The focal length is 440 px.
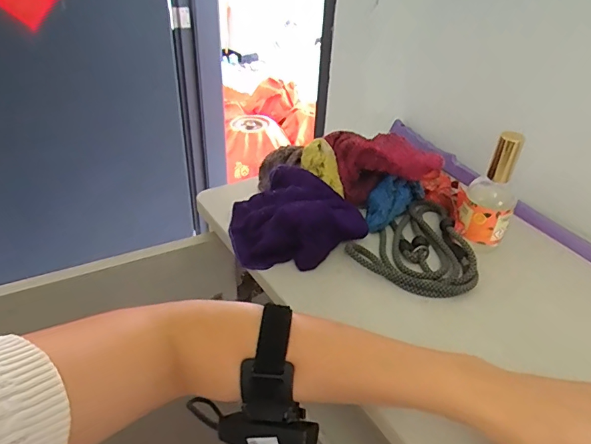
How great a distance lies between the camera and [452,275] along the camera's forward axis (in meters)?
0.44

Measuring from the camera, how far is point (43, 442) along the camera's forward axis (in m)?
0.21

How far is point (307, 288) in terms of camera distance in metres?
0.45

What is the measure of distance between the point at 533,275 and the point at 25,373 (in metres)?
0.51

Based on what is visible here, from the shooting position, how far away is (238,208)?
0.53 m

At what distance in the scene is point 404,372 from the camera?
0.27 metres

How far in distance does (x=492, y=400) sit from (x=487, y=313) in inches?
7.29

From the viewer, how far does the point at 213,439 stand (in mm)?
855

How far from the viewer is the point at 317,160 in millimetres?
520

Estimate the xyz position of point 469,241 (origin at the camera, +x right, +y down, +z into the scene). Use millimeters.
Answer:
(189, 21, 478)

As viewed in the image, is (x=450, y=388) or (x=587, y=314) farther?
(x=587, y=314)

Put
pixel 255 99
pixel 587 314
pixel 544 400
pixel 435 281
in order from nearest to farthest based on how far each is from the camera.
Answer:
pixel 544 400
pixel 435 281
pixel 587 314
pixel 255 99

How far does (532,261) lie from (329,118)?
47.5 cm

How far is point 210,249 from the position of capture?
22.28 inches

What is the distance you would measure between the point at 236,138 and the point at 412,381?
6.518 ft

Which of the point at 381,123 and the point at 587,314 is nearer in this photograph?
the point at 587,314

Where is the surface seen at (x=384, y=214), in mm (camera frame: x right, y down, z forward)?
(101, -8, 498)

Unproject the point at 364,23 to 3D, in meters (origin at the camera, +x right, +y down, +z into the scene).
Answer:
(0.114, -0.332, 0.735)

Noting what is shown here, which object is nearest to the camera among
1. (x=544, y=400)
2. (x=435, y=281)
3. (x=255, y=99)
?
(x=544, y=400)

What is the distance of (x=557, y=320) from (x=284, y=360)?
1.169ft

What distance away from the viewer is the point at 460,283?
431 millimetres

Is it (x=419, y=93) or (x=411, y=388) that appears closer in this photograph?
(x=411, y=388)

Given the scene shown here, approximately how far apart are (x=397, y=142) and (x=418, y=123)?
22.1 cm
